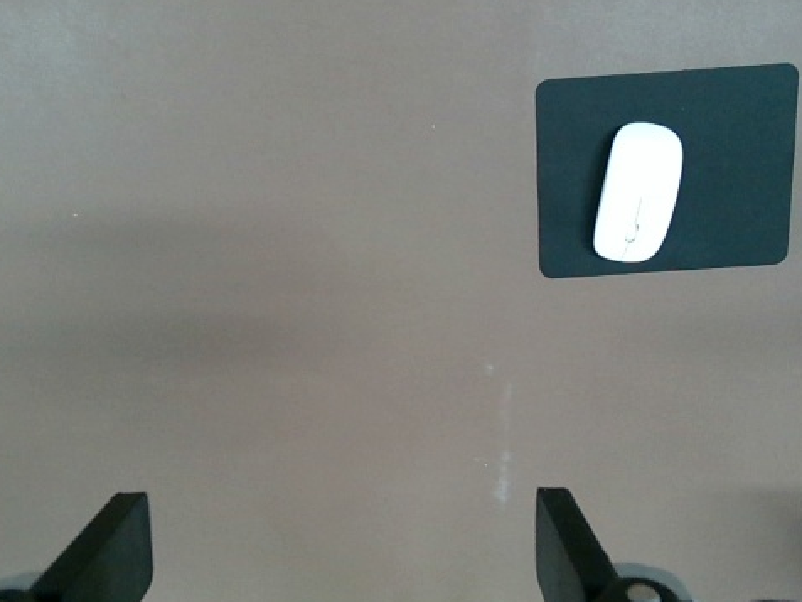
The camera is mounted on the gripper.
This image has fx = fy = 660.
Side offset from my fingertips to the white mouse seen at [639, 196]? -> 8.2 inches to the right.
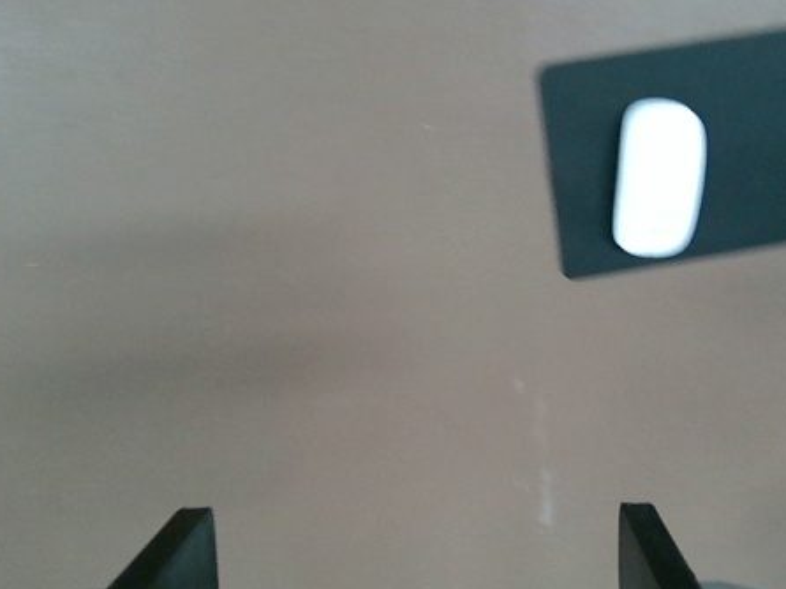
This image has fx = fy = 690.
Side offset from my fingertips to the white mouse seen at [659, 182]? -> 6.0 inches to the right.
